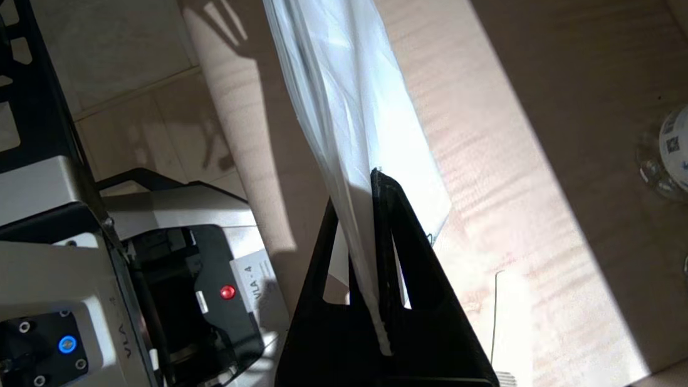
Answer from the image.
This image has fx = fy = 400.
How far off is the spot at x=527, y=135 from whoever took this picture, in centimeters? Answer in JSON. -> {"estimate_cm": 29.7}
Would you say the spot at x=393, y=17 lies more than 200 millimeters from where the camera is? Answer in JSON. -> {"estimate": true}
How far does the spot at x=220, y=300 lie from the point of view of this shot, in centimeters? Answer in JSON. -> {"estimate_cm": 78.0}
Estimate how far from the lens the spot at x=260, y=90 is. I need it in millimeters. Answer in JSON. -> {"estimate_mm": 291}
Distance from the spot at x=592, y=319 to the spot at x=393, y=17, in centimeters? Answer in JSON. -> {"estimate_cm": 25.4}
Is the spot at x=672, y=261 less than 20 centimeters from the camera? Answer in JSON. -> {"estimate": false}
